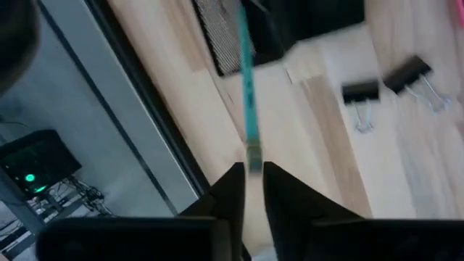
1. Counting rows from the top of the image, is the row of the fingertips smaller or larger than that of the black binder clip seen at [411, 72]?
Larger
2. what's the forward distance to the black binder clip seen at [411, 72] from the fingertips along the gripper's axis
~11.7 cm
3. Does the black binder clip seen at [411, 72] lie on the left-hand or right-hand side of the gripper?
Right
